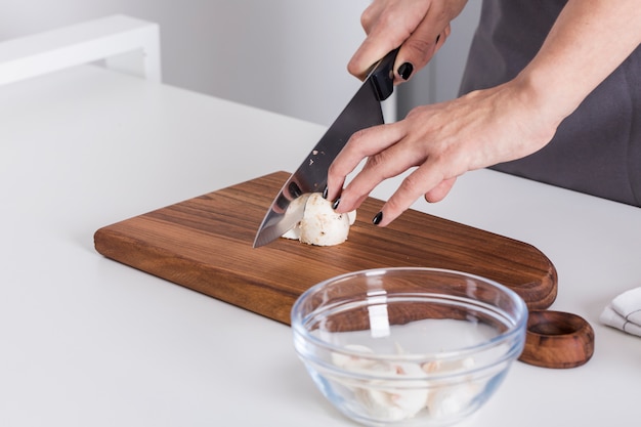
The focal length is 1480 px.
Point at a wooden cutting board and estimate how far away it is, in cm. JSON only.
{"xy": [299, 266], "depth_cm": 111.3}
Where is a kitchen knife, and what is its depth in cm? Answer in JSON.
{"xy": [328, 152], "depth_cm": 118.0}
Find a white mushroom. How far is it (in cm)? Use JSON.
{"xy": [321, 222], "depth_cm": 113.5}
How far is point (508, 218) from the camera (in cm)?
125.8
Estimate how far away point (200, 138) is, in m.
1.48
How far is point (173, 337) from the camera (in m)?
1.05
